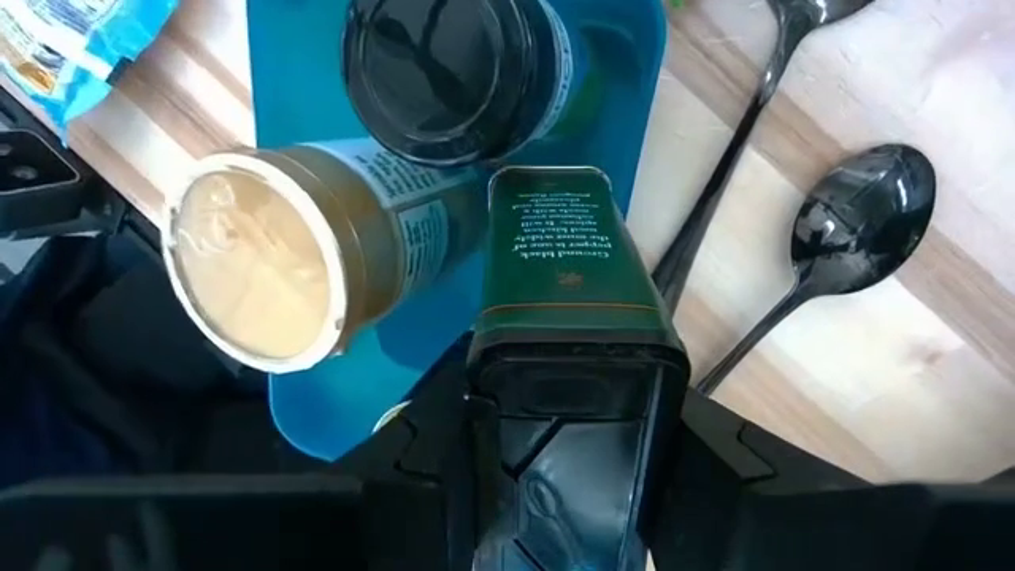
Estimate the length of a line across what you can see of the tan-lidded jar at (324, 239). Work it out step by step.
Real span ≈ 5.6 cm
Endpoints: (316, 142), (335, 353)
Span in the image = sqrt((335 - 316)^2 + (353 - 142)^2) = 212 px
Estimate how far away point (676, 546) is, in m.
0.07
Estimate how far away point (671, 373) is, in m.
0.07
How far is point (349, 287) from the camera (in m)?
0.12
